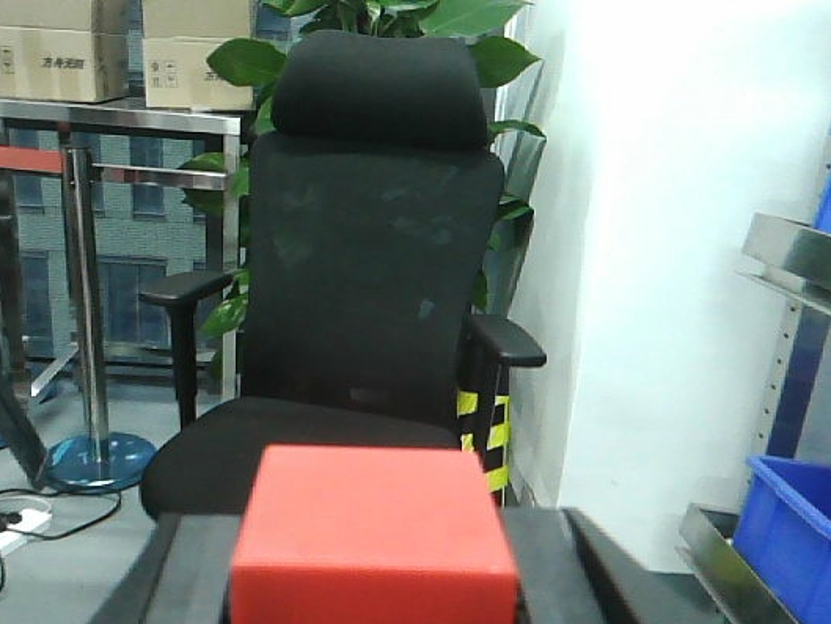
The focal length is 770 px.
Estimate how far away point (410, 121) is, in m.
1.421
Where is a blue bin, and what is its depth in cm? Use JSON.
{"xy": [800, 536], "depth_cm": 117.1}
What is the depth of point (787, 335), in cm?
138.1
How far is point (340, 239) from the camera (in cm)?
147.8
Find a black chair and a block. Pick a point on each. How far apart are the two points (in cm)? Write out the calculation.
Black chair: at (368, 267), depth ≈ 147.3 cm
Block: at (374, 590), depth ≈ 7.8 cm
Gap in the image plane ≈ 18.1 cm
Depth gap = 147.3 − 7.8 = 139.5 cm
Distance = √(gap in the image plane² + depth gap²) = √(18.1² + 139.5²) = 140.7 cm
